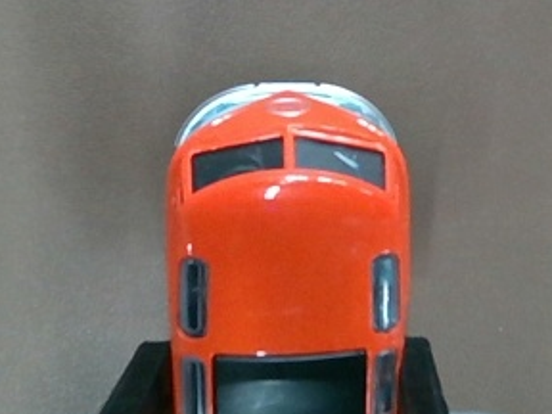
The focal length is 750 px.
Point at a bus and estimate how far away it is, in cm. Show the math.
Position in the image: (290, 190)
Edges: (171, 316), (405, 316)
Size in pixels = 405 - 171 = 234 px
Real size ~ 4.2 cm
Depth = focal length * real size / size in pixels = 750 * 4.2 / 234 = 13.5 cm
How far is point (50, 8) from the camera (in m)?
0.169
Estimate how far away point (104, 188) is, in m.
0.175
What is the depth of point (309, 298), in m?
0.129
